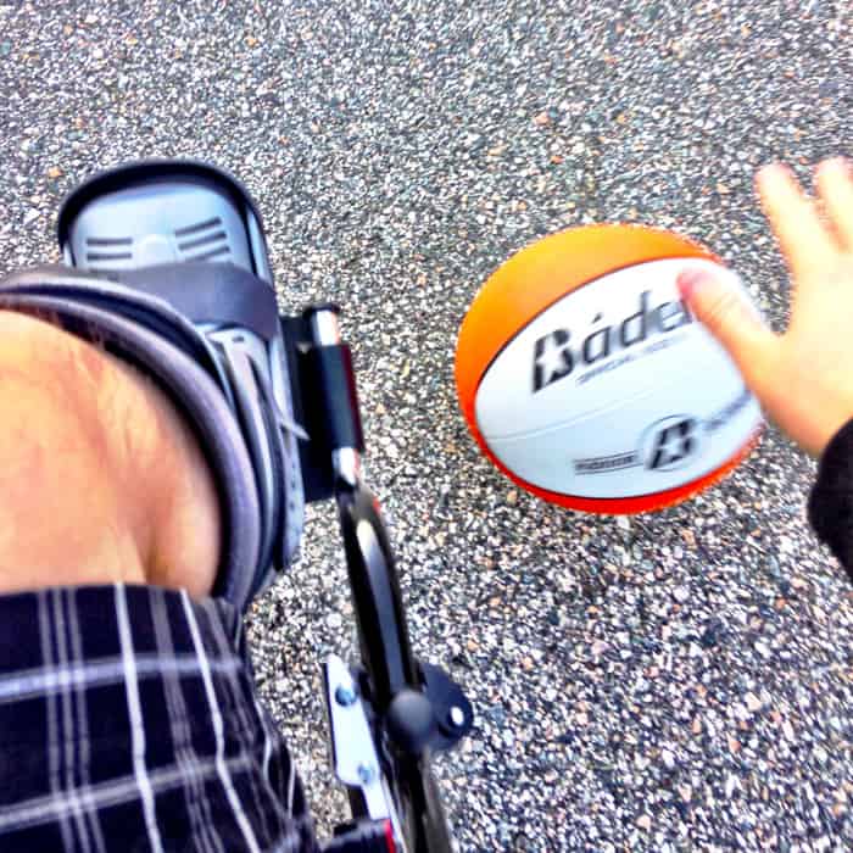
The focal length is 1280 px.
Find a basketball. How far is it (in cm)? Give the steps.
Pixel: (602, 373)
Edges: (502, 266), (709, 485)
Size in the image = √((709 - 502)² + (485 - 266)²) = 301 px
True size ≈ 23.5 cm
Distance from the camera = focal length × true size / size in the image = 1280 × 23.5 / 301 = 99.9 cm
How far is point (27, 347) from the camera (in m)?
0.750
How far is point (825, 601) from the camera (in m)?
1.100
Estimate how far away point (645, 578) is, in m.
1.116
